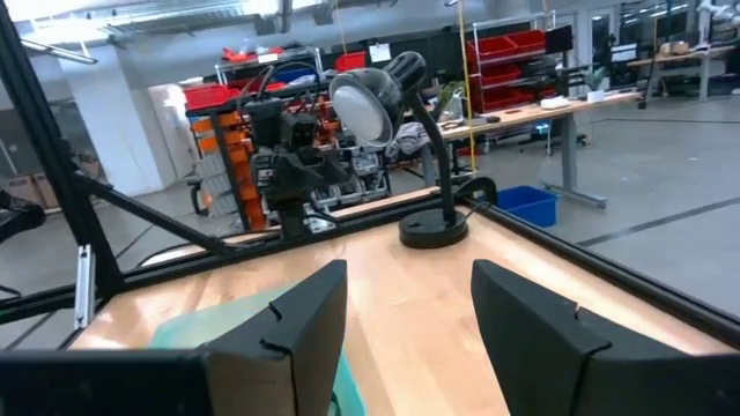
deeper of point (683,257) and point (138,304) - Point (683,257).
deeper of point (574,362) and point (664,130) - Point (664,130).
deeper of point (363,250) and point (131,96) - Point (131,96).
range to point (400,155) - 259 cm.
